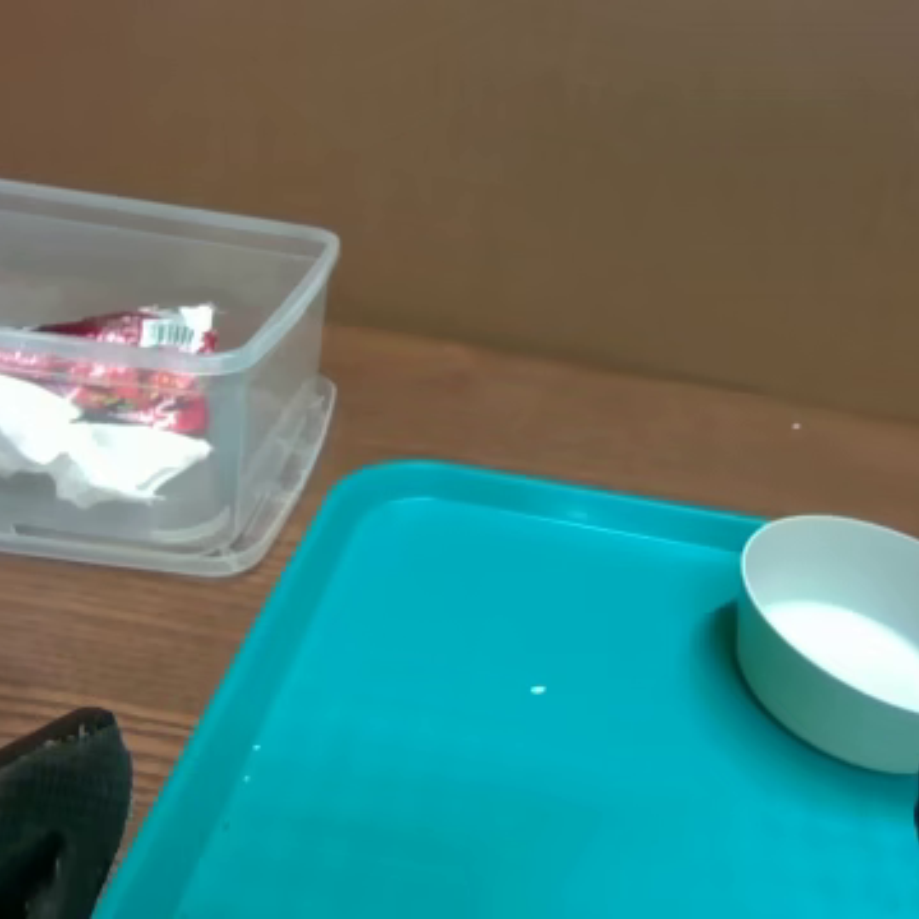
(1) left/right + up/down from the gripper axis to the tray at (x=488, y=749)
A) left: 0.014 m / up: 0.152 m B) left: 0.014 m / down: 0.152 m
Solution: B)
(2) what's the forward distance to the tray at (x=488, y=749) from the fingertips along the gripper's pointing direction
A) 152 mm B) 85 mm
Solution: A)
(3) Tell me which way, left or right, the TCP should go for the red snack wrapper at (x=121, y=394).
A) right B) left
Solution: B)
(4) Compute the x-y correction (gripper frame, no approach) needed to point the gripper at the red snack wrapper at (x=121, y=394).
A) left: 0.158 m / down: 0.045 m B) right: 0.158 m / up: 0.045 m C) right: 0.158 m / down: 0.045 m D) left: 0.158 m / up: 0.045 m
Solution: A)
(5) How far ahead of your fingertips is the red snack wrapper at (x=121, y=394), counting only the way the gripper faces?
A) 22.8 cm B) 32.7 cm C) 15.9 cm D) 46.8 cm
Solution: A)
